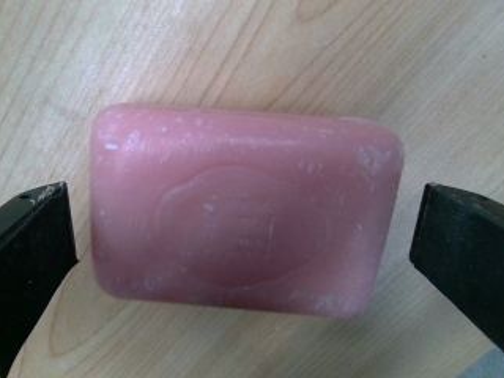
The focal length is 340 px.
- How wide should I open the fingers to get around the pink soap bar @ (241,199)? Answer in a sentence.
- That'd be about 0.041 meters.
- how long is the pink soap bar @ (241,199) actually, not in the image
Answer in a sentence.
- I make the pink soap bar @ (241,199) about 0.060 meters.
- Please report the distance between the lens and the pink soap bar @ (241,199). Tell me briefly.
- Close to 0.065 meters.
